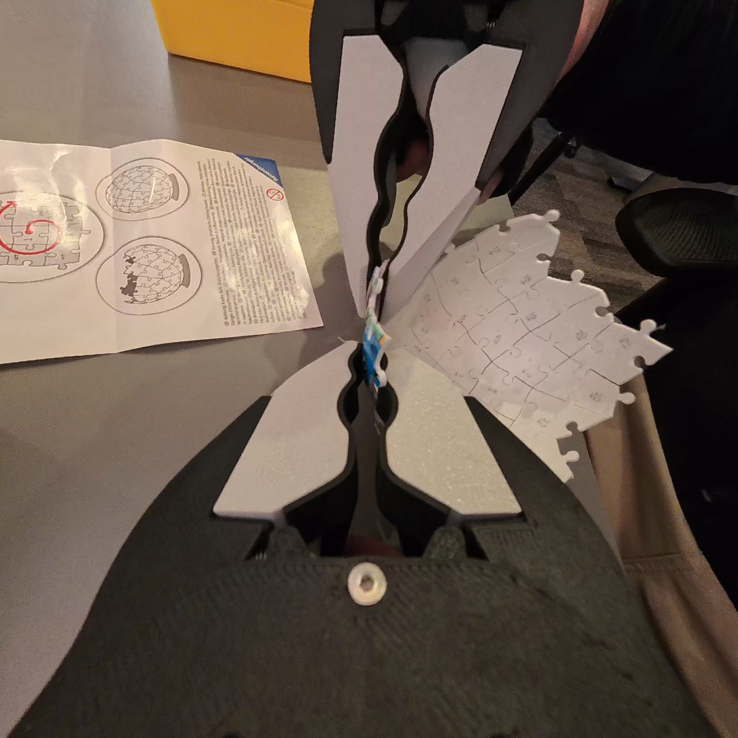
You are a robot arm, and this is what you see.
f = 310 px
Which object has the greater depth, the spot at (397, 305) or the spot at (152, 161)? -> The spot at (152, 161).
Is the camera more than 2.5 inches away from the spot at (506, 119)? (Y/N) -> Y.
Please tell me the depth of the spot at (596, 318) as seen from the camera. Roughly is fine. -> 6 inches.
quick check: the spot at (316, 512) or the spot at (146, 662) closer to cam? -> The spot at (146, 662).
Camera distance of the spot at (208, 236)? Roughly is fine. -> 8 inches.
